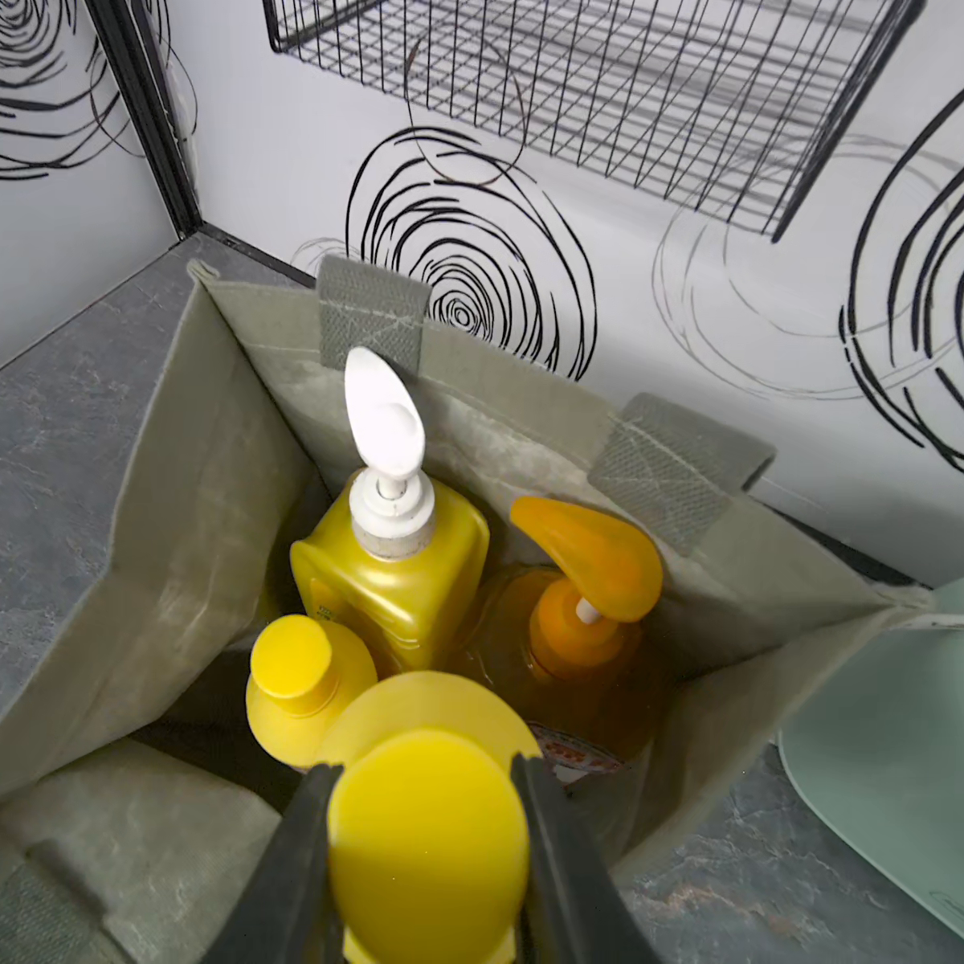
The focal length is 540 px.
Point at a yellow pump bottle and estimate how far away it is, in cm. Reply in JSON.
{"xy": [389, 560], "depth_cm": 22.3}
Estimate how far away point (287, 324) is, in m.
0.203
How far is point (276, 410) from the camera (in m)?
0.253
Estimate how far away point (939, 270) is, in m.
0.340
